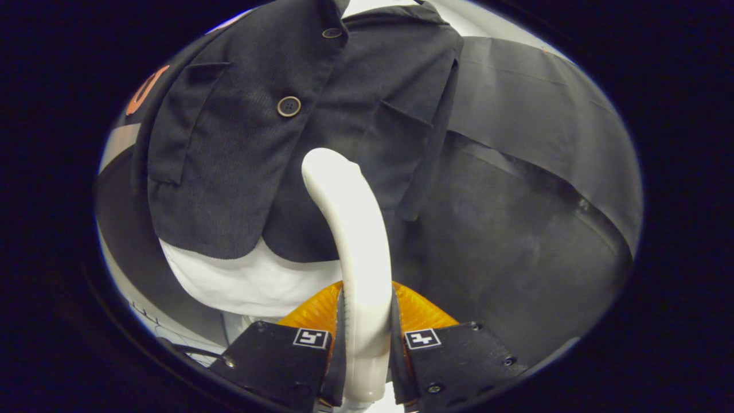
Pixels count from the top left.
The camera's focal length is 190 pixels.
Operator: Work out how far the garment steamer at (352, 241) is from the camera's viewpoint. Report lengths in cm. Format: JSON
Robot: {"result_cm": 11.4}
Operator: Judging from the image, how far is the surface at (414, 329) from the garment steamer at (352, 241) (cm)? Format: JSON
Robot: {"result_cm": 7.1}
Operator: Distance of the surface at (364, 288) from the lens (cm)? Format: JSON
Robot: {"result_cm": 10.4}
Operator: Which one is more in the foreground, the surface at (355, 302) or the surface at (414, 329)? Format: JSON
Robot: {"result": "surface at (414, 329)"}
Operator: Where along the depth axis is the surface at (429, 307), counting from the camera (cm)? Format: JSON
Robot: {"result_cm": 9.5}
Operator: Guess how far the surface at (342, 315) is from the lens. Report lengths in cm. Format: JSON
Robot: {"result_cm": 9.0}
